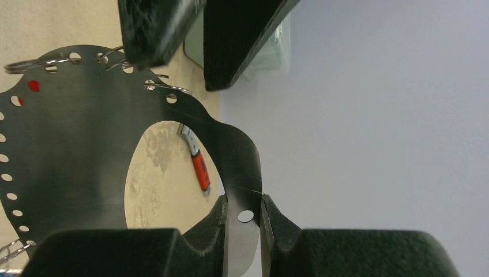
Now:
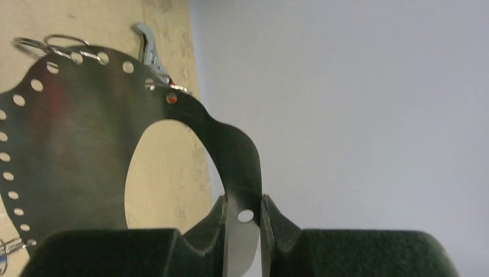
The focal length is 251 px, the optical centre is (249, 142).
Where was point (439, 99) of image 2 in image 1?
[439, 183]
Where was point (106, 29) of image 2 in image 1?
hidden
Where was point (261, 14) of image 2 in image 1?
[277, 108]
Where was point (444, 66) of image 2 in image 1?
[436, 154]
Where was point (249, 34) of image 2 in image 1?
[267, 123]
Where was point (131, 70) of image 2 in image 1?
moved
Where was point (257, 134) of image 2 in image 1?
hidden
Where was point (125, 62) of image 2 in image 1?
moved
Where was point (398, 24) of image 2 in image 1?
[390, 119]
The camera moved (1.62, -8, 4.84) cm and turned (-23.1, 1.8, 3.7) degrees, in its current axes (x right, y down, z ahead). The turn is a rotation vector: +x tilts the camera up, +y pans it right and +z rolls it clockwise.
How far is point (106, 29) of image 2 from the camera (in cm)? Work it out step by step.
Same point in image 1: hidden, so can't triangulate
Estimated depth ≈ 35.9 cm
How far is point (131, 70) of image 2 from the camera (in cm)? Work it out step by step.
Same point in image 1: it moved, so can't triangulate
Estimated depth ≈ 9.2 cm
